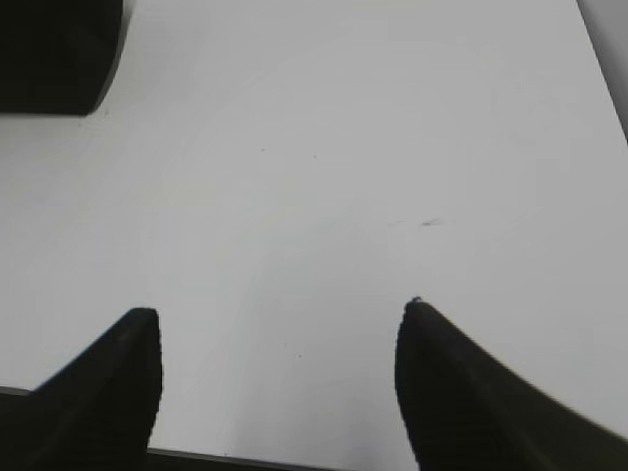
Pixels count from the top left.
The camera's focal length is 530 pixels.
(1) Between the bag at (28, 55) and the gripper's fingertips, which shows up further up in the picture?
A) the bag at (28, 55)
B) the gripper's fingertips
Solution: A) the bag at (28, 55)
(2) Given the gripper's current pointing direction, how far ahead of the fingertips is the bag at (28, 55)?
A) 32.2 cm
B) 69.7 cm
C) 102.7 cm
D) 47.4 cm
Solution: A) 32.2 cm
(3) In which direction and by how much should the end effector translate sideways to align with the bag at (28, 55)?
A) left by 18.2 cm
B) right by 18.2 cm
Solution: A) left by 18.2 cm
